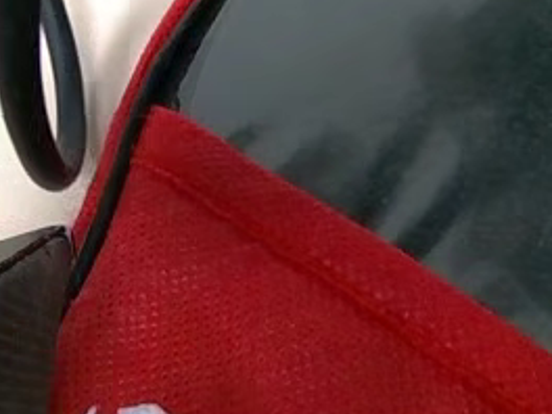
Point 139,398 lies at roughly 9.6 centimetres from the camera.
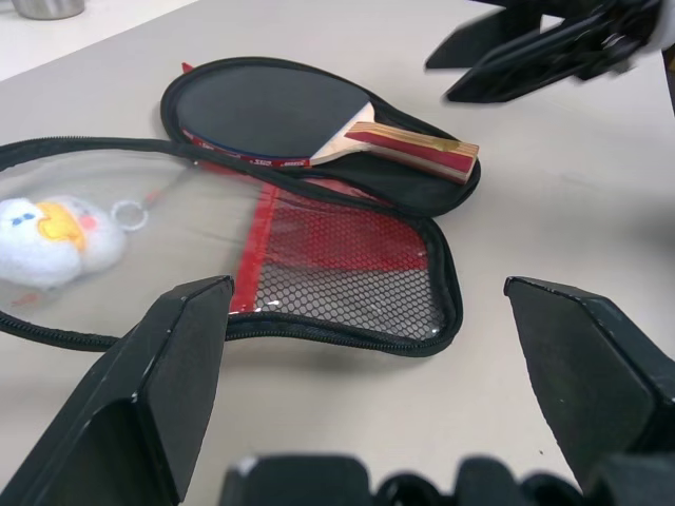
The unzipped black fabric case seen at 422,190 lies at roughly 29.2 centimetres from the camera.
